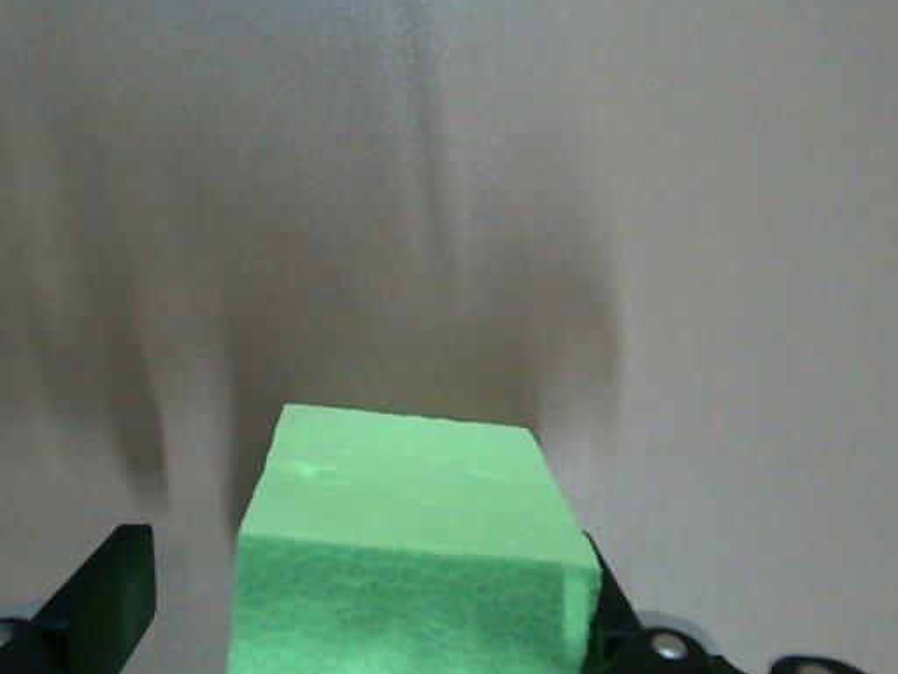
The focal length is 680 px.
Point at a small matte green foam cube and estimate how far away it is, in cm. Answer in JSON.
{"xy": [418, 566], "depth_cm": 10.9}
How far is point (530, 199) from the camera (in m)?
0.158
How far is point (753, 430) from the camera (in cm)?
17.0
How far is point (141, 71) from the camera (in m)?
0.151
